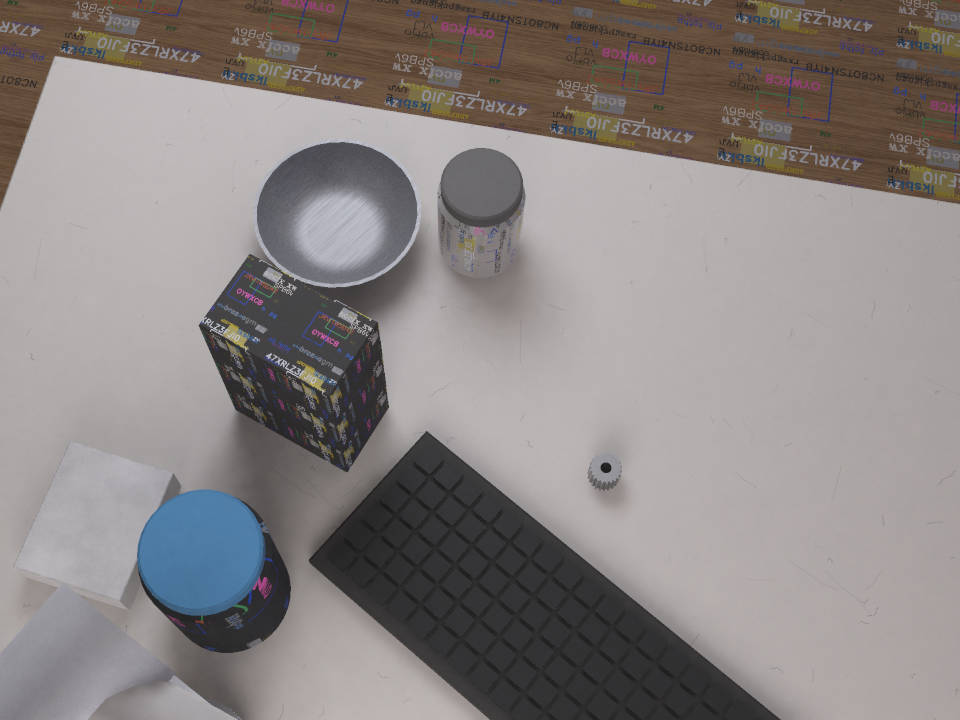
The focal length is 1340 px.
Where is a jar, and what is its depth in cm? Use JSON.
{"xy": [480, 212], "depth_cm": 97.5}
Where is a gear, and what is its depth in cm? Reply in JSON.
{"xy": [607, 466], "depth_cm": 99.6}
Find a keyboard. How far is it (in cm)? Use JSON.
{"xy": [512, 605], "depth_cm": 95.0}
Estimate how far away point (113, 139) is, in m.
1.107
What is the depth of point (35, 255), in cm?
106.5
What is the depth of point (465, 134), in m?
1.115
